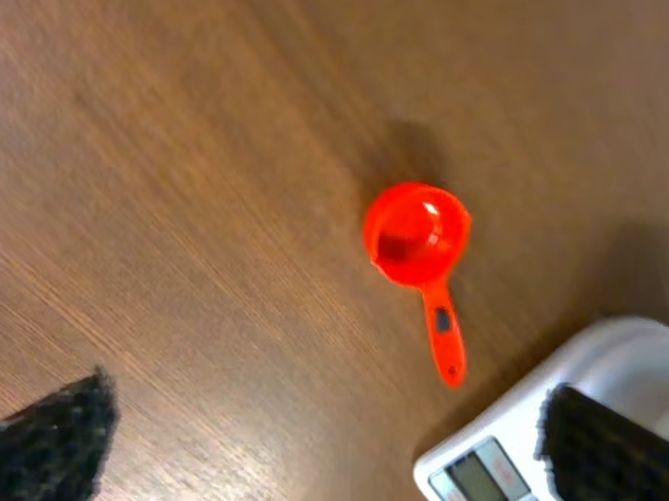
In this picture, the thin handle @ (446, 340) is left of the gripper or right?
right

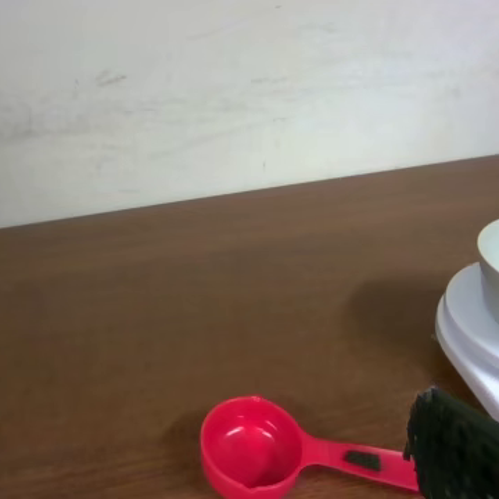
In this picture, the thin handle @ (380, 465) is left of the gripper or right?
right

